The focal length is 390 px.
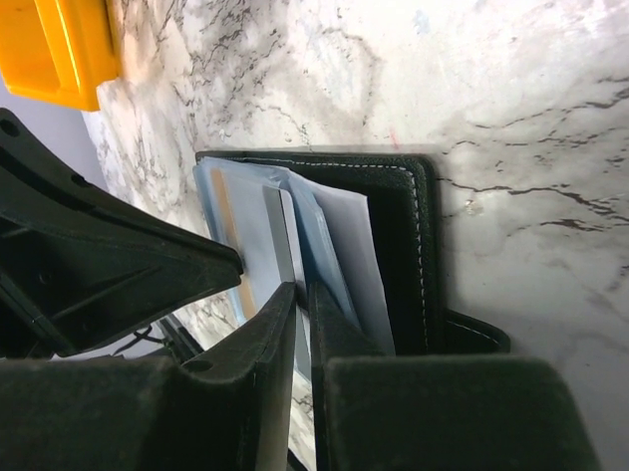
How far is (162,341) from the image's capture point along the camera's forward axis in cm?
56.8

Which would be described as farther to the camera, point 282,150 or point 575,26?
point 282,150

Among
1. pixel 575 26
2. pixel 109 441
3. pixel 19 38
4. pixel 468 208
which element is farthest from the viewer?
pixel 19 38

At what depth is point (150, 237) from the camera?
171 mm

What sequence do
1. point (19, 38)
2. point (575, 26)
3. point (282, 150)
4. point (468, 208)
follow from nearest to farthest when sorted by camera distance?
point (575, 26)
point (468, 208)
point (282, 150)
point (19, 38)

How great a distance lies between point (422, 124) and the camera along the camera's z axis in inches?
3.55

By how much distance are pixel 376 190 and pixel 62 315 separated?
0.15 m

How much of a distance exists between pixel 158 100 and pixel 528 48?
0.24 m

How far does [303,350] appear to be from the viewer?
16.0 cm

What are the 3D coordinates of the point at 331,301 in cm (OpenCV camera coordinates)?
(0.5, 2.0, 11.9)

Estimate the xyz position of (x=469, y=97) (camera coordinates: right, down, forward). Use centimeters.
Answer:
(3.1, -2.8, 7.8)

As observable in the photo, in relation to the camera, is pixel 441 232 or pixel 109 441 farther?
pixel 441 232

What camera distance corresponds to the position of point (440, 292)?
99mm

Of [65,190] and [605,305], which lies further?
[65,190]

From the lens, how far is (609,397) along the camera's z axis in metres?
0.07

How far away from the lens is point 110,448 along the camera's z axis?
3.0 centimetres

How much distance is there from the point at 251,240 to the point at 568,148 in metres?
0.13

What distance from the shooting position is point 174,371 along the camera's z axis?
0.04 metres

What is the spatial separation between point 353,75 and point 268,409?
83mm

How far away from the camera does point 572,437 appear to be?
0.097 feet

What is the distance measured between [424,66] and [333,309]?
0.07m

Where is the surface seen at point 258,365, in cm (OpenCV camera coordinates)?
(-1.0, 2.4, 7.2)

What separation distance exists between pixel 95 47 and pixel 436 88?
0.993 ft
